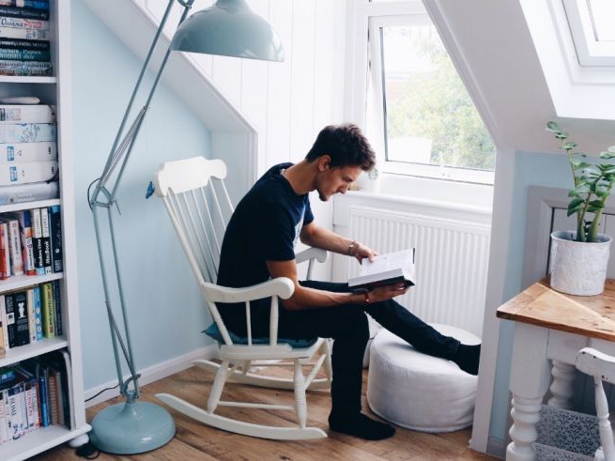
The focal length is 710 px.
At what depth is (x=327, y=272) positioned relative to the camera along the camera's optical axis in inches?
147

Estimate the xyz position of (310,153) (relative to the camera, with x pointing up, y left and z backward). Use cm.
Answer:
(28, -1, -262)

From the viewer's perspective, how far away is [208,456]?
101 inches

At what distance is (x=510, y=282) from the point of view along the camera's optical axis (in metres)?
2.53

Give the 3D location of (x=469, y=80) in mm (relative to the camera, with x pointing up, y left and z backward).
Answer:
(479, -518, -2267)

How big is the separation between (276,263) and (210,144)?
0.97m

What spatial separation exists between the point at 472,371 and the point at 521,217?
2.23 feet

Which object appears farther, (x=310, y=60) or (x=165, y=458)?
(x=310, y=60)

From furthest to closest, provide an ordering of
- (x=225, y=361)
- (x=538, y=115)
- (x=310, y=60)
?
(x=310, y=60) → (x=225, y=361) → (x=538, y=115)

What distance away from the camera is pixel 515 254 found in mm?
2506

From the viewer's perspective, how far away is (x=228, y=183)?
3.23m

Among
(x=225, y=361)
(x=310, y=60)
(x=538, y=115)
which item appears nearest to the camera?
(x=538, y=115)

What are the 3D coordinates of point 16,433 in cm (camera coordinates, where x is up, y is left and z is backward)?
(-69, 99, -244)

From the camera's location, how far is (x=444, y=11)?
2033 millimetres

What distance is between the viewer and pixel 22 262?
236 cm

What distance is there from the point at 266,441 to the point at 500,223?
1.17m

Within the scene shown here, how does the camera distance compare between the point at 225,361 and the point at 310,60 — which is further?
the point at 310,60

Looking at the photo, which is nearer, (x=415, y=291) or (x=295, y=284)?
(x=295, y=284)

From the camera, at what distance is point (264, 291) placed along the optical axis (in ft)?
7.95

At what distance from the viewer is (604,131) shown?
7.21 ft

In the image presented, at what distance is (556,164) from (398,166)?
1.45m

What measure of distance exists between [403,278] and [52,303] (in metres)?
1.21

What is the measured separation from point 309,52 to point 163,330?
1.45 m
